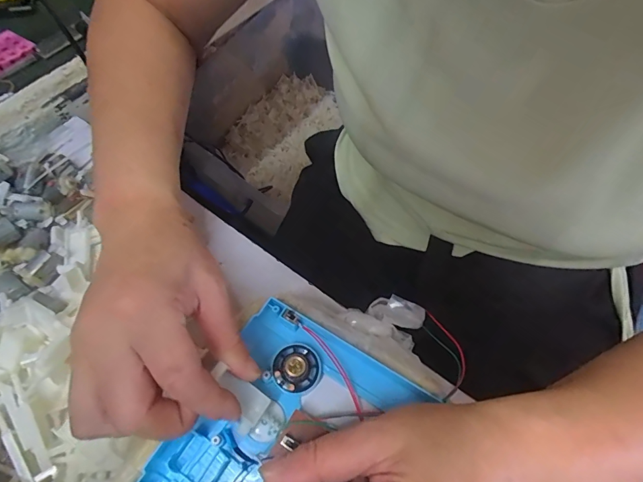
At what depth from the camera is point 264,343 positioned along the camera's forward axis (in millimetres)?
256

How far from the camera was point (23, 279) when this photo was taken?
29.2cm

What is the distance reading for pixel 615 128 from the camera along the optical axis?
19.0cm

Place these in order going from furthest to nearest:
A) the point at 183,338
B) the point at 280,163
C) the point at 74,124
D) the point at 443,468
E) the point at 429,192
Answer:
the point at 280,163
the point at 74,124
the point at 429,192
the point at 183,338
the point at 443,468

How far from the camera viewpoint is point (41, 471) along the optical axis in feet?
0.762

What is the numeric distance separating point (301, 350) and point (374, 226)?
0.185m

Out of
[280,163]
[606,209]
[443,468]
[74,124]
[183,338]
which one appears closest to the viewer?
[443,468]

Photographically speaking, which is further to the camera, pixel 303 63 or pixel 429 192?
pixel 303 63

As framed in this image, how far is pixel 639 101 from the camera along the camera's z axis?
0.179 m

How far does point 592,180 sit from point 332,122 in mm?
943

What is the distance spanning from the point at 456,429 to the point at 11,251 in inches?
13.14

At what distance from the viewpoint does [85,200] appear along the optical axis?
324mm

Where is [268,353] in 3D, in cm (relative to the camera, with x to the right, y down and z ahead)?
(-3.4, 7.2, 25.5)

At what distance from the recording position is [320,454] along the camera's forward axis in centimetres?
18.2

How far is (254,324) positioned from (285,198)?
2.474 feet

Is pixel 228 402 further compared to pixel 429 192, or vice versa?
pixel 429 192

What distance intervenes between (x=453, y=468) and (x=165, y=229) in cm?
18.3

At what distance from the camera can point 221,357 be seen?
8.45 inches

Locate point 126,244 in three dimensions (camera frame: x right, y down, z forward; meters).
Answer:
(-0.107, 0.002, 0.213)

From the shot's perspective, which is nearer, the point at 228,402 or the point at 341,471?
the point at 341,471

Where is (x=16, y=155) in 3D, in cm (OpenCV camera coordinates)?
(-28.6, -8.1, 36.1)

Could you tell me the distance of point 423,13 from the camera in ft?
0.676

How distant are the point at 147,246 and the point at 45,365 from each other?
0.370 feet
